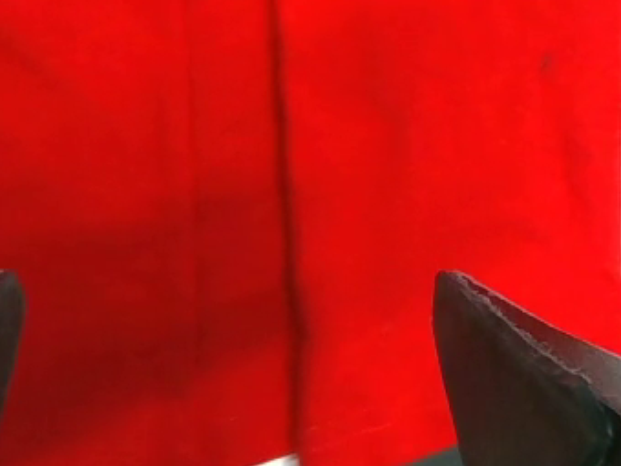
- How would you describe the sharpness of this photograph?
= The photograph is rather soft and slightly blurred.
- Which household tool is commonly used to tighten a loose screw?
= A screwdriver
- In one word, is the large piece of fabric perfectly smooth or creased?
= Creased
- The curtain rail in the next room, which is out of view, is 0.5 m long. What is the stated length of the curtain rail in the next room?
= 0.5 m
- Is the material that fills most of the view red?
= Yes, the material that fills most of the view is red.
- Compare the depth of the spot at pixel column 13, row 163 and the spot at pixel column 340, row 2. Which is farther?
= spot at pixel column 340, row 2
